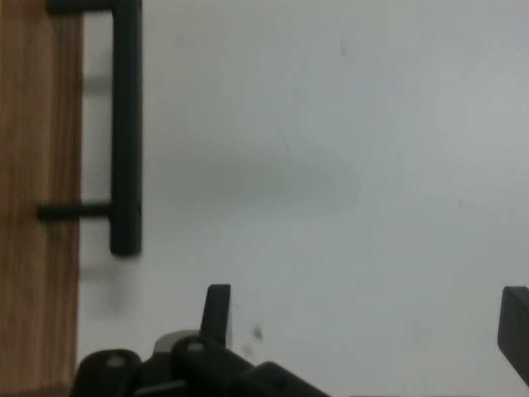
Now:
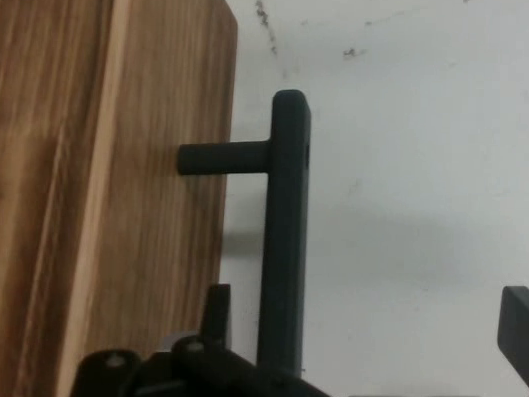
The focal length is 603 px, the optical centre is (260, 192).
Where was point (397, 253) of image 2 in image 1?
[210, 83]
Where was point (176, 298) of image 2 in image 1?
[51, 102]
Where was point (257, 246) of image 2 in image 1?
[110, 85]
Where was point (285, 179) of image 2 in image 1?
[125, 13]
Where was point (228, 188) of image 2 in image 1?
[85, 44]
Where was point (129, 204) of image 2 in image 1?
[16, 19]
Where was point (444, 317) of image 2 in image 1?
[241, 121]
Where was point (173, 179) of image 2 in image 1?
[44, 16]
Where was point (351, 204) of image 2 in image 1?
[178, 52]
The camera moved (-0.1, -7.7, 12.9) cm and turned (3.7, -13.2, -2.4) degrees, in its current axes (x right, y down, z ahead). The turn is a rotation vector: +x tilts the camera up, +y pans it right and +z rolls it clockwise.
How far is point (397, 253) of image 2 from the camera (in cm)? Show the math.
Match in image 1: (210, 83)
Lens distortion: small
Corrected for the turn = (210, 83) rotated by (-3.7, 13.2, 2.4) degrees = (353, 123)
Parallax in y = 123 - 253 = -130 px
Pixels from centre = 123 - 192 = -69 px
Depth = (focal length * move down - pixels from centre * move ahead) / parallax = (603 * (-7.7) - (-69) * 12.9) / (-130) = (-4643.1 - (-890.1)) / (-130) = -3753 / (-130) = 28.9 cm
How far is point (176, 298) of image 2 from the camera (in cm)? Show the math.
Match in image 1: (51, 102)
Lens distortion: small
Corrected for the turn = (51, 102) rotated by (-3.7, 13.2, 2.4) degrees = (201, 140)
Parallax in y = 140 - 298 = -158 px
Pixels from centre = 140 - 192 = -52 px
Depth = (focal length * move down - pixels from centre * move ahead) / parallax = (603 * (-7.7) - (-52) * 12.9) / (-158) = (-4643.1 - (-670.8)) / (-158) = -3972.3 / (-158) = 25.1 cm
